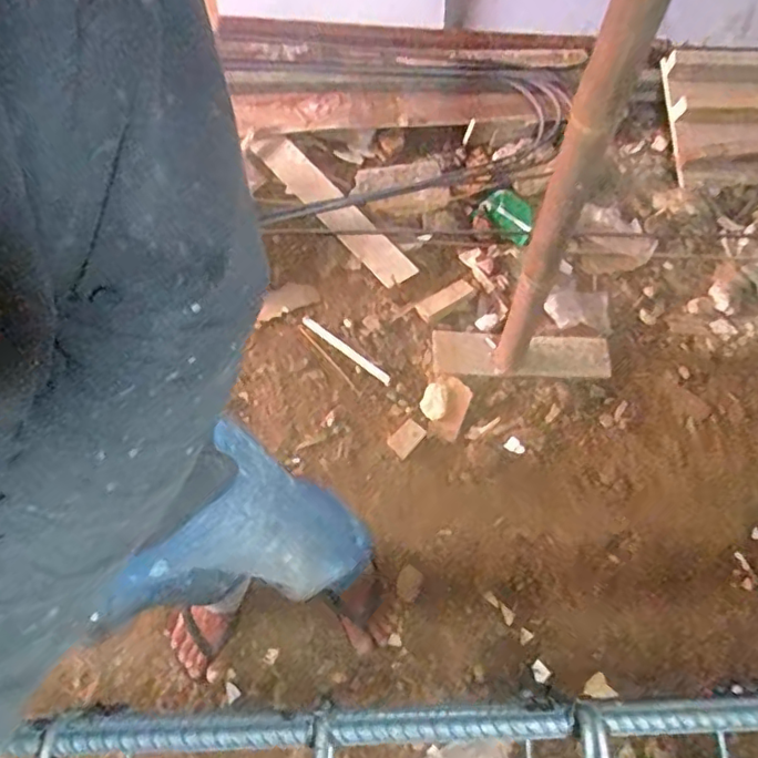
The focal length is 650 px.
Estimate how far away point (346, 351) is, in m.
1.436
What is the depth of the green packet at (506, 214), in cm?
161.3
